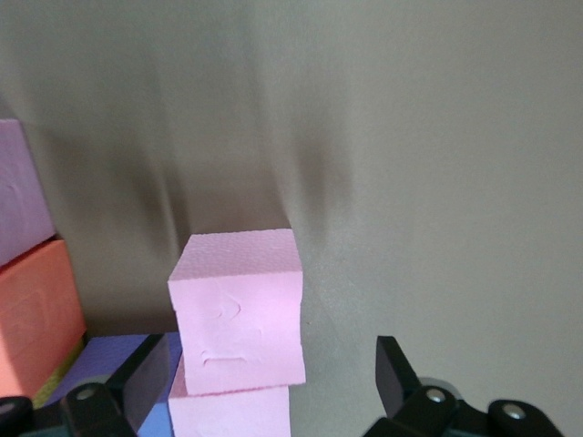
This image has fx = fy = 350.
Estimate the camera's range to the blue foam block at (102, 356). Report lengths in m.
About 0.204 metres from the camera.
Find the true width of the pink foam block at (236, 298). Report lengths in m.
Something like 0.054 metres.
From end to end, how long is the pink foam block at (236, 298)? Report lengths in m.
Best guess, 0.081 metres.
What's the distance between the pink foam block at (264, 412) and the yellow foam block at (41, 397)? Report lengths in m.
Around 0.112 metres.
